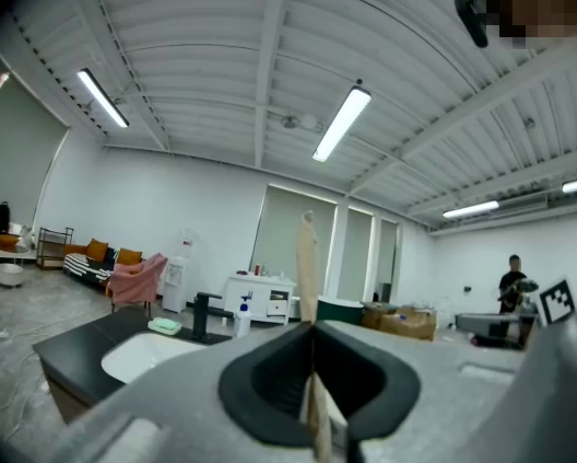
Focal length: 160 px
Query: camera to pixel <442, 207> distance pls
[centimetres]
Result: 299.2
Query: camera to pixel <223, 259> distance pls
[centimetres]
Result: 285.0
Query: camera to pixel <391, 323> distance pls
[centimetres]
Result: 205.1
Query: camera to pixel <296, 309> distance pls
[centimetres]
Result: 276.2
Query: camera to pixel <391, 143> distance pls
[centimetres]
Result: 197.7
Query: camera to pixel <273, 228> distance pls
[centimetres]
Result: 320.8
